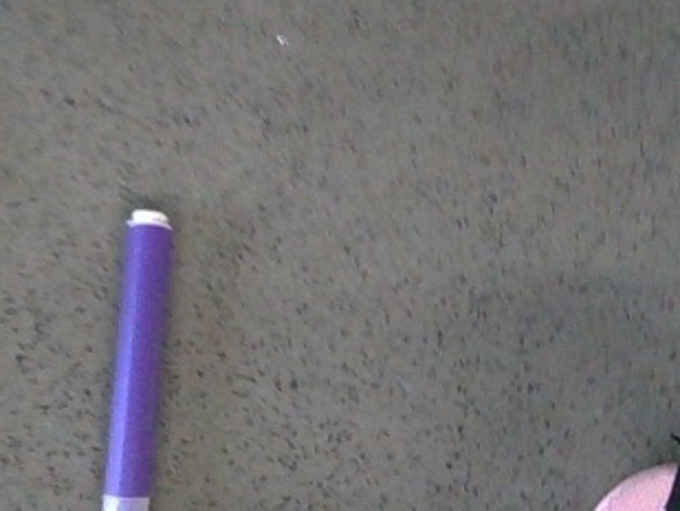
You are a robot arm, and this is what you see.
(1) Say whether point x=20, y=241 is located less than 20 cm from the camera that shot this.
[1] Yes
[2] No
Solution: 2
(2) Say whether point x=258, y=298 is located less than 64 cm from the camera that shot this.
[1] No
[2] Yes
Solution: 2
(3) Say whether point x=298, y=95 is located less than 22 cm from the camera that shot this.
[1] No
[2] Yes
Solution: 1
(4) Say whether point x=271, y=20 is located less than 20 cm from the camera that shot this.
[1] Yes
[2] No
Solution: 2
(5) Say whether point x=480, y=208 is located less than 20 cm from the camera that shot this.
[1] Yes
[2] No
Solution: 2
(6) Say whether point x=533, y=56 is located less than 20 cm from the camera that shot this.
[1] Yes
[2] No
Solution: 2
